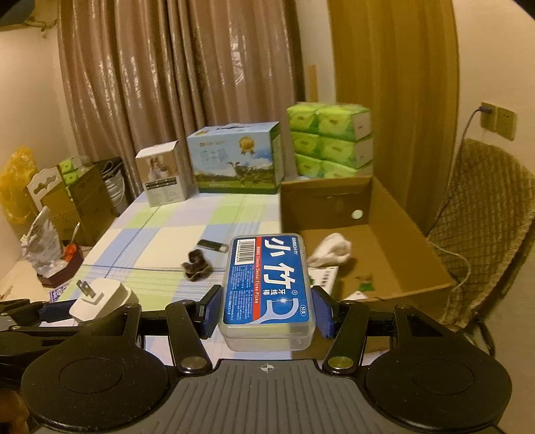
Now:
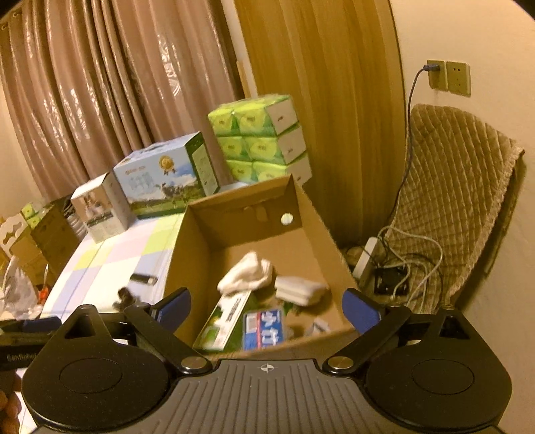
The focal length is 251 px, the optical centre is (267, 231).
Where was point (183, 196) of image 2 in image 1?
[253, 177]
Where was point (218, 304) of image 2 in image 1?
[308, 274]
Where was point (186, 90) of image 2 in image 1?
[249, 80]
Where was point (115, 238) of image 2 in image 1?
[173, 205]
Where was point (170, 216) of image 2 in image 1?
[235, 194]
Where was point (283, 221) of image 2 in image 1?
[353, 216]
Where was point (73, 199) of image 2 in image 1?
[138, 158]
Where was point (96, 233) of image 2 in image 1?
[153, 197]
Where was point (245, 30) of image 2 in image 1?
[336, 40]
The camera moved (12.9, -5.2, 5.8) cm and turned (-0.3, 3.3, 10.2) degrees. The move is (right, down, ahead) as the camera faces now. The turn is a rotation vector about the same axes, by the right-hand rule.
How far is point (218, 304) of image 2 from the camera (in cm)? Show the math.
Match in image 1: (308, 274)
Lens distortion: small
Without the rotation = (308, 274) rotated by (0.3, -3.3, -10.2) degrees = (300, 266)
Parallax in x = 300 - 218 = 82 px
Pixels from centre = 300 - 267 = 33 px
Depth = (focal length * move right - pixels from centre * move ahead) / parallax = (251 * 12.9 - 33 * 5.8) / 82 = (3237.9 - 191.4) / 82 = 3046.5 / 82 = 37.2 cm
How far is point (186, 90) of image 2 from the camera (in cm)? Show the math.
Match in image 1: (249, 80)
Lens distortion: too large to triangulate
Depth ≈ 125.7 cm
